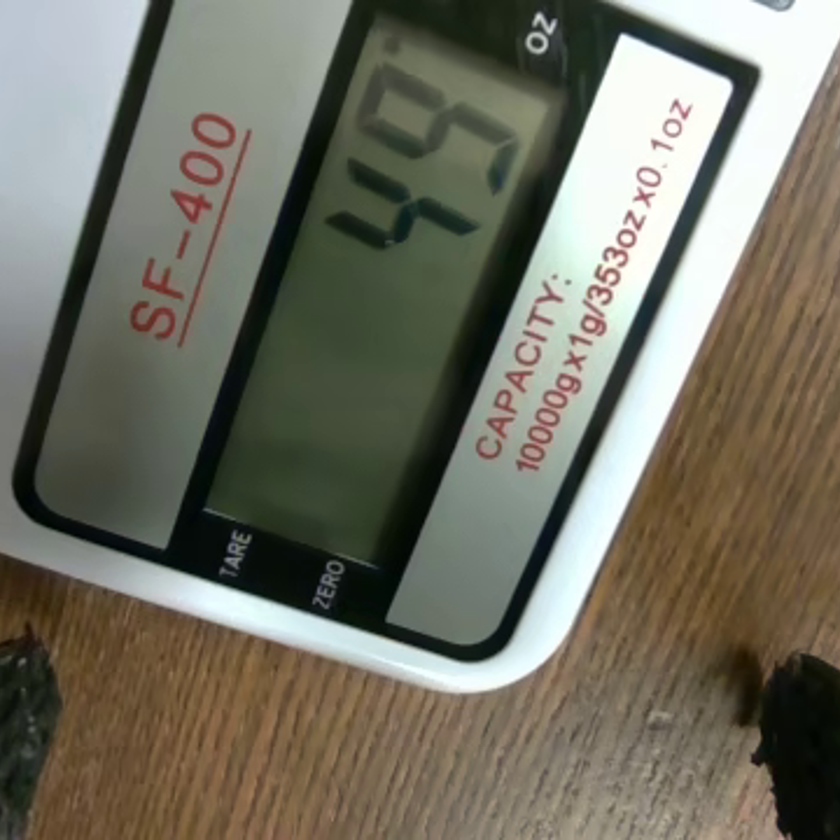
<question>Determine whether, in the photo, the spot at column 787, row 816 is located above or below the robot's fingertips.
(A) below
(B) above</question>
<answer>A</answer>
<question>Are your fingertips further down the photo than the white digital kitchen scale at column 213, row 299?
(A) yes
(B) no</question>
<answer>A</answer>
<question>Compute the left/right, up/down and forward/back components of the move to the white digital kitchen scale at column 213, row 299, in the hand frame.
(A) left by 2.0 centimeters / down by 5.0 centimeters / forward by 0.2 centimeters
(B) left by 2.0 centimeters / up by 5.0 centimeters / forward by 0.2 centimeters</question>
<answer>B</answer>
